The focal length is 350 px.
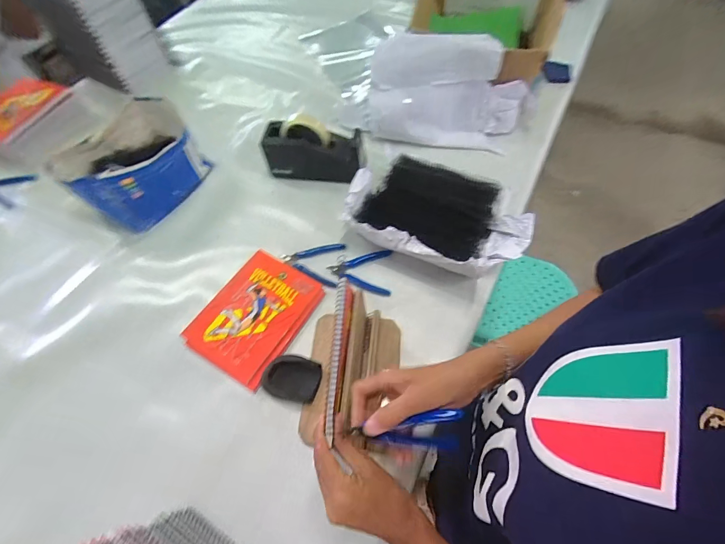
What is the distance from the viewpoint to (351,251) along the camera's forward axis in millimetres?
635

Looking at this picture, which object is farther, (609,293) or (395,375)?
(395,375)

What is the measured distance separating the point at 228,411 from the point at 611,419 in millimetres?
482

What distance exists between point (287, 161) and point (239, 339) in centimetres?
36.0

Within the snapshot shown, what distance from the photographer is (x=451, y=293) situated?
1.960ft

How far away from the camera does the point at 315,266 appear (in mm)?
625

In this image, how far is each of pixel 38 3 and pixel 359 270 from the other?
95.8 centimetres

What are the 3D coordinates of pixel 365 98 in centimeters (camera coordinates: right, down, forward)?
(0.7, -38.7, 77.2)

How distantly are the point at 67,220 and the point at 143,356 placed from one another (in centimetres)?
36.7

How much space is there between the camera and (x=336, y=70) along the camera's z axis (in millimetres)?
892

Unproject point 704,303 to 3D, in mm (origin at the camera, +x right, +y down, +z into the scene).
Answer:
(199, 18, 201)

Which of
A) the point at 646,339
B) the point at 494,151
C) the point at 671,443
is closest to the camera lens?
the point at 671,443

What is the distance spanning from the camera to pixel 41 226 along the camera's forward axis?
679 millimetres

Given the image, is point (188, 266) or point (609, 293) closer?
point (609, 293)

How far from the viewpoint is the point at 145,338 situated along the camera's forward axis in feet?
1.786

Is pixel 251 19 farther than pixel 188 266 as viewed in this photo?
Yes

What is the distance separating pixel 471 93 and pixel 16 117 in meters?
0.940

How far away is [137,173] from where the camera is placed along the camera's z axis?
59.0 centimetres

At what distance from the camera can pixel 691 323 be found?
0.674 ft

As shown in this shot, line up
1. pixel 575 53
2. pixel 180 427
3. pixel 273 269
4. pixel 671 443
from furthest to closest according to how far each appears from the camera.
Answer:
pixel 575 53 → pixel 273 269 → pixel 180 427 → pixel 671 443

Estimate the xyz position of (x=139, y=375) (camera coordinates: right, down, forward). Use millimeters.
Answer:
(-338, 156, 525)

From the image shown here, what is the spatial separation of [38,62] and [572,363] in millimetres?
1348

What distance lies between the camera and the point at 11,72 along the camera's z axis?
898 mm
